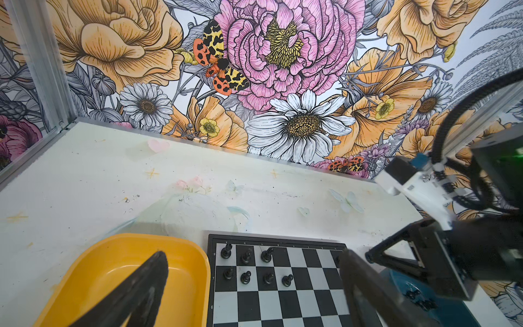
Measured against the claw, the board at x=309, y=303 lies right.
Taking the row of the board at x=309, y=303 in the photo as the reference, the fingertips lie above it.
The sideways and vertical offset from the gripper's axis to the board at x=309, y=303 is 96 mm right and 263 mm down.
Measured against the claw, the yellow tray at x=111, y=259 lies left.
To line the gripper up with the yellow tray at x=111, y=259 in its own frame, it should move 202 mm left and 151 mm down.
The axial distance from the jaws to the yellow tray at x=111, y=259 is 114 mm.
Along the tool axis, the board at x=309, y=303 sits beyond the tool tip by 114 mm.
